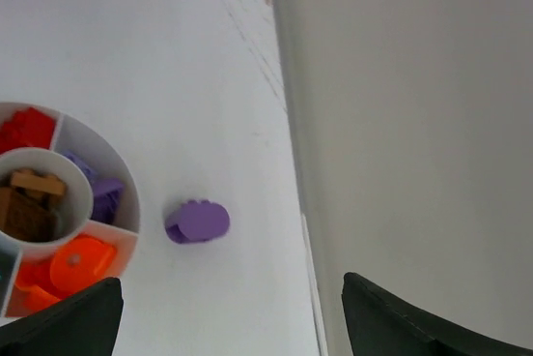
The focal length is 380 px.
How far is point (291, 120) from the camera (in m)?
0.564
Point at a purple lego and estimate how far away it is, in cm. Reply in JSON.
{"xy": [201, 222], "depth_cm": 39.5}
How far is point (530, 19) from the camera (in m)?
0.344
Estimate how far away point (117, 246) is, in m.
0.290
